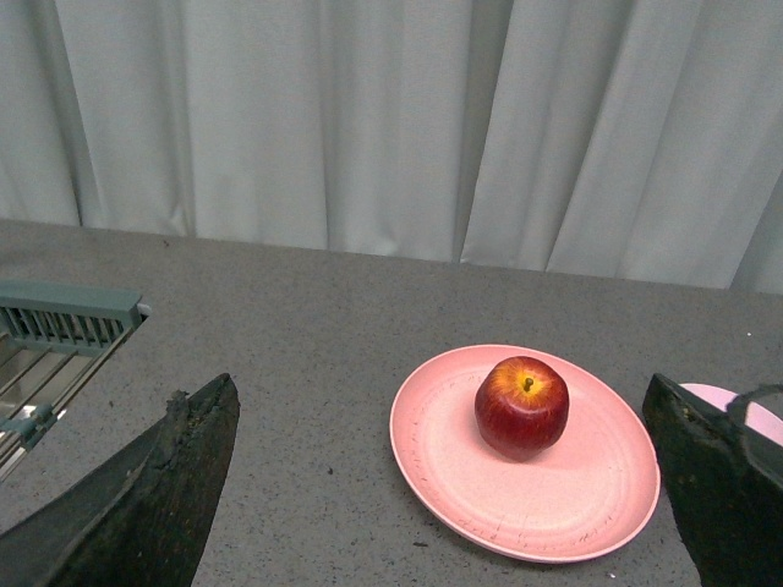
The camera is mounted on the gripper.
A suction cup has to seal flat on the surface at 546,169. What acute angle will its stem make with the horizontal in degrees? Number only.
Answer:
1
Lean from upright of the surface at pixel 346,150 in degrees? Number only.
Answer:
3
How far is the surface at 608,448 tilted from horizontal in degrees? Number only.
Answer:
21
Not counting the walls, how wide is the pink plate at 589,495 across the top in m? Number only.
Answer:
0.22
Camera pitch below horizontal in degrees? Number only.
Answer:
33
